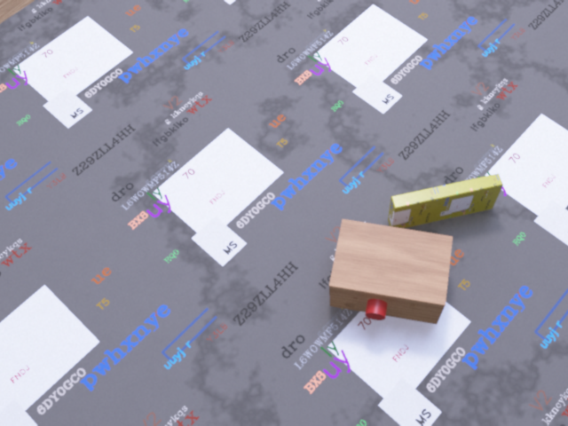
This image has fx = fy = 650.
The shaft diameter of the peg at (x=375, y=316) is 19 millimetres.
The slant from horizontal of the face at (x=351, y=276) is 0 degrees.
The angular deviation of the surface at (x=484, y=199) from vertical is 0 degrees.
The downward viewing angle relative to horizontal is 62 degrees.
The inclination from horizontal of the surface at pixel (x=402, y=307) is 90 degrees.
